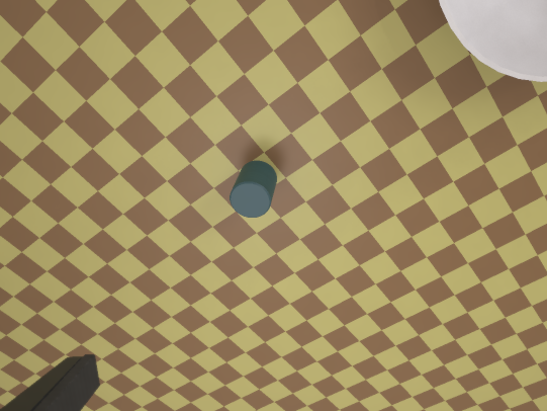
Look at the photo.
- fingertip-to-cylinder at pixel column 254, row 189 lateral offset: left 51 millimetres
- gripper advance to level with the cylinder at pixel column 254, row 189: 202 millimetres
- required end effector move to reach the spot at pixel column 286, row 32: left 27 millimetres, then up 98 millimetres, then forward 216 millimetres
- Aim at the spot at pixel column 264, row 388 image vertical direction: down
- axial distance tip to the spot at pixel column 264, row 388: 305 millimetres
